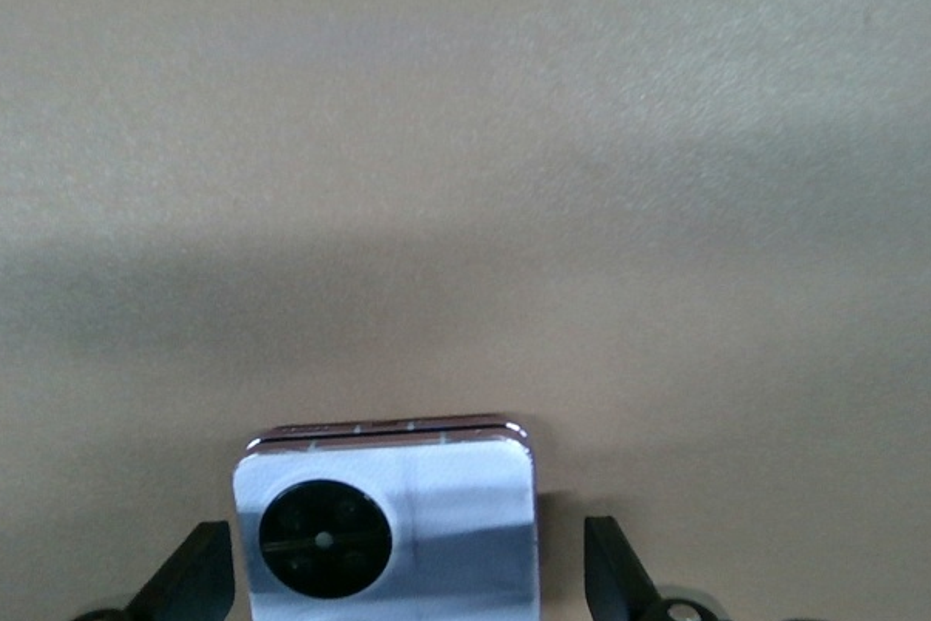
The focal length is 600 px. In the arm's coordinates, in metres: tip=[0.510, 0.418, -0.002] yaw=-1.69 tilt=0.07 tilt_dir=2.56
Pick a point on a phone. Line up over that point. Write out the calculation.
Phone: at (391, 556)
Spot straight below the gripper: (409, 528)
Gap right in the image ≈ -0.003 m
Gap up in the image ≈ 0.005 m (as if seen from straight overhead; perspective puts the point's pixel below the landing spot)
Image right, in the arm's axes = (cos(yaw), sin(yaw)) = (cos(-1.69), sin(-1.69)) = (-0.119, -0.993)
Image up, in the arm's axes = (-sin(yaw), cos(yaw)) = (0.993, -0.119)
Move = gap right * image right + gap up * image up = -0.003 * (-0.119, -0.993) + 0.005 * (0.993, -0.119) = (0.005, 0.002) m
New position = tip + move = (0.510, 0.418) + (0.005, 0.002) = (0.515, 0.420) m
Length of the move = sqrt(0.005^2 + 0.002^2) = 0.005 m
Lined up before moving (within 0.02 m)? 0.005 < 0.02, so yes
